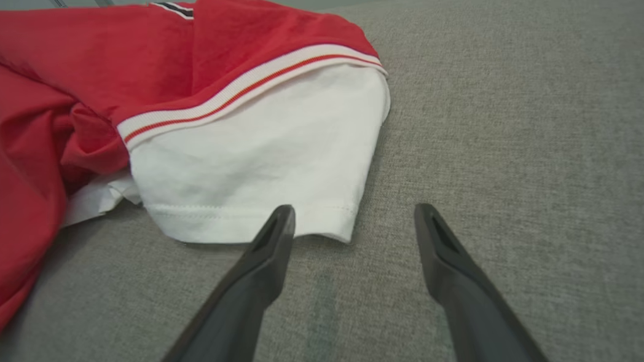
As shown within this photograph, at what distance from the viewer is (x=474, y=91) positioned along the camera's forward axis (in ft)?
0.53

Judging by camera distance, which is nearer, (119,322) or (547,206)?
(547,206)

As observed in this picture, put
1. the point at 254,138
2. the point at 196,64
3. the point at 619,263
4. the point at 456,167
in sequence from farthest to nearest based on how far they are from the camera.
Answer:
the point at 196,64 → the point at 254,138 → the point at 456,167 → the point at 619,263

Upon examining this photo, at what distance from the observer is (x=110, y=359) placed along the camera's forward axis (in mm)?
141

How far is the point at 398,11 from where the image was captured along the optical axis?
28.6 cm

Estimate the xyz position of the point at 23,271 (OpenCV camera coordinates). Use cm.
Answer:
(-17.7, 5.4, 18.0)

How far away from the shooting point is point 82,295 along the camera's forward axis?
17.0 centimetres

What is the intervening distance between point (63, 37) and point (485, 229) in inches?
10.14

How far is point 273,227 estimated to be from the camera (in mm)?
94

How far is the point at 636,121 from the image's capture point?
120mm

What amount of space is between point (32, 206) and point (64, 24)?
116 millimetres

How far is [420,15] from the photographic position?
26.2cm

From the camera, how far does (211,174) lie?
0.491 ft

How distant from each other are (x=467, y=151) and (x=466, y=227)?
4.0cm

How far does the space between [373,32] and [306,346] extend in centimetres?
24.5

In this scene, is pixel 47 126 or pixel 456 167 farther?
pixel 47 126

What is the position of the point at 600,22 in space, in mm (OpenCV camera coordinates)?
(177, -102, 176)

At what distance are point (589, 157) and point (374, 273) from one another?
0.333ft

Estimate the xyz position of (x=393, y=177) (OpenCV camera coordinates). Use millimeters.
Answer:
(34, -1, 143)

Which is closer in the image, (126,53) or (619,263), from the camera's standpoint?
(619,263)

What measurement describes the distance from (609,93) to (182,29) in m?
0.24

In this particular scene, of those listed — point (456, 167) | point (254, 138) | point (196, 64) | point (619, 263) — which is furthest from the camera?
point (196, 64)

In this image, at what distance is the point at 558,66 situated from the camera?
157mm
